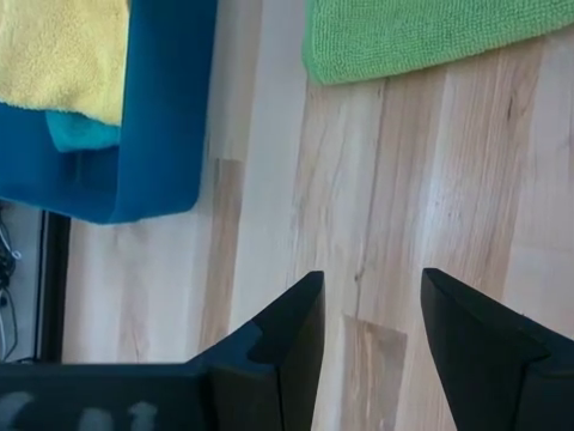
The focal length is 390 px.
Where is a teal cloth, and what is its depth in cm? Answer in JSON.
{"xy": [80, 133], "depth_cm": 32.6}
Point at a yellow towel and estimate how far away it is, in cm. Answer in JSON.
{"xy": [50, 41], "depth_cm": 28.7}
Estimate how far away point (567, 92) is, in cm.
17.3
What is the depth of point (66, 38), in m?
0.288
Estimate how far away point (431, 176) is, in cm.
20.4
